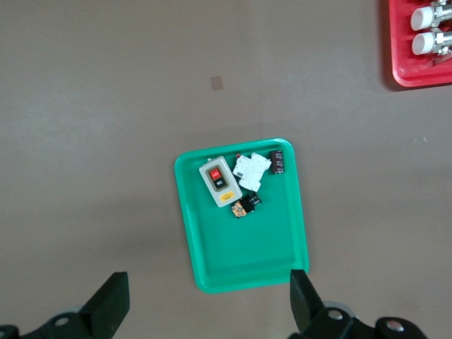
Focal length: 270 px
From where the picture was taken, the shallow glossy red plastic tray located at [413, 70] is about 60.1 centimeters away.
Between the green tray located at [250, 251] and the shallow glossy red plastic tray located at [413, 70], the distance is 54.7 centimeters.
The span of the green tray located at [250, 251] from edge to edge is 26.4 centimeters.
